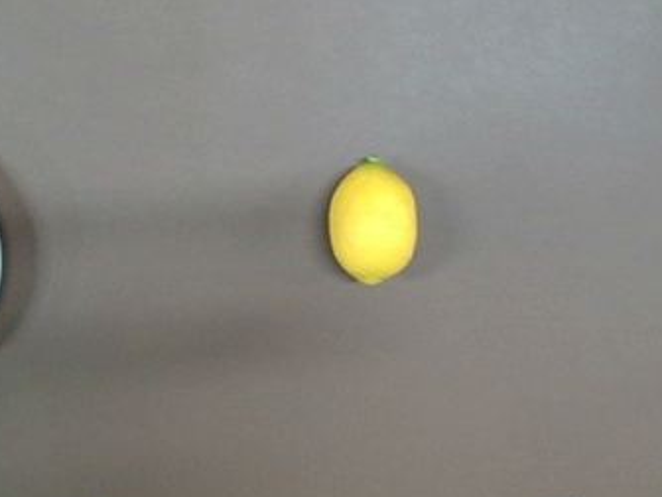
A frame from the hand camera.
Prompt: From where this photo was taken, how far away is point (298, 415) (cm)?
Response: 61.9

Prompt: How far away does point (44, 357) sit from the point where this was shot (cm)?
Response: 61.7

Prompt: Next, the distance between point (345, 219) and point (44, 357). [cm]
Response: 27.3

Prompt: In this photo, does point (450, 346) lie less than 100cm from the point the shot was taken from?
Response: Yes

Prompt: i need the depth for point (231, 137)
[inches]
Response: 22.9

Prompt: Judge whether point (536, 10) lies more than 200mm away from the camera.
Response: Yes

